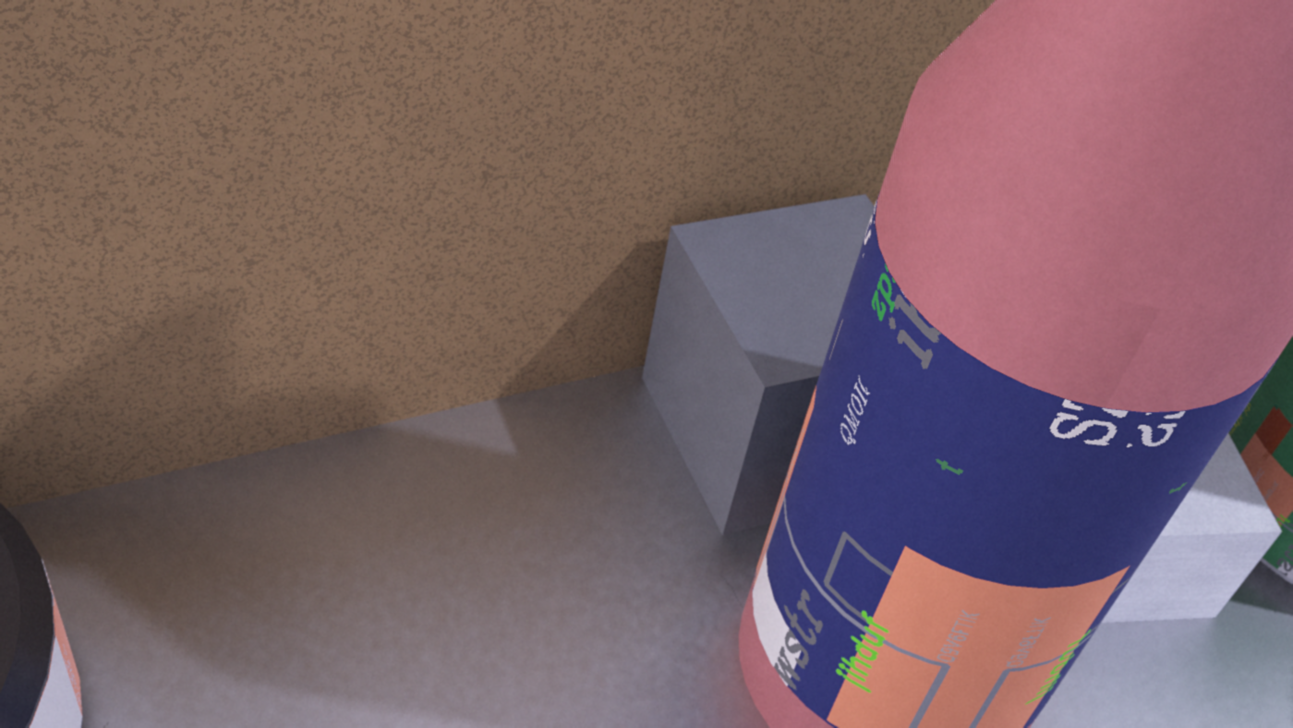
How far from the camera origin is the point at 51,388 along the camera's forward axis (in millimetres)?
246

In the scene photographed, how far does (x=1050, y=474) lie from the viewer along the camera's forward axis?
7.08 inches

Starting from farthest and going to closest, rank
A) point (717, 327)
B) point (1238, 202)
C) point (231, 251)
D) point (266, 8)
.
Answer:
1. point (717, 327)
2. point (231, 251)
3. point (266, 8)
4. point (1238, 202)

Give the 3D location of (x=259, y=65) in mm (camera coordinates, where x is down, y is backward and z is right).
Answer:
(-47, -216, -60)

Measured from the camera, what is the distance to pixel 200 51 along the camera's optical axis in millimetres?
210

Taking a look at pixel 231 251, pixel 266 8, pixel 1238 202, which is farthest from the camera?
pixel 231 251

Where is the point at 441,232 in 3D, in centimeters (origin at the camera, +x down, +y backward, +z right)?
(-2.4, -25.6, -3.8)

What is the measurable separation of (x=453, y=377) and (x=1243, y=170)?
0.570 ft

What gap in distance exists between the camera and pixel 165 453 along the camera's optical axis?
0.269 metres

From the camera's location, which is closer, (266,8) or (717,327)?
(266,8)

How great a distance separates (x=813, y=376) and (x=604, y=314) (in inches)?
2.27

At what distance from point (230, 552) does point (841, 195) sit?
14.4cm

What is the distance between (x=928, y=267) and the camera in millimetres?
173

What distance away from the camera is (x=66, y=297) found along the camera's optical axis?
0.233m

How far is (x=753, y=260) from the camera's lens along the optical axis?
27.2 cm

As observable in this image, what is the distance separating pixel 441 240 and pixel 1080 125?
135 mm

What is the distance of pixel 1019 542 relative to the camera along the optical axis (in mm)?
191

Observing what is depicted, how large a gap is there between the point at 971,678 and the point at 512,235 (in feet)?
0.383

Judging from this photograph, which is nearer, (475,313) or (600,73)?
(600,73)

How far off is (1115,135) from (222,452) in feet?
0.618

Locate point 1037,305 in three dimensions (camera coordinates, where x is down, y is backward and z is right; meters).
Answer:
(-0.007, -0.163, 0.046)

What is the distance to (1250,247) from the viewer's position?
156 millimetres

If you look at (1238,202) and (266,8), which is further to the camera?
(266,8)
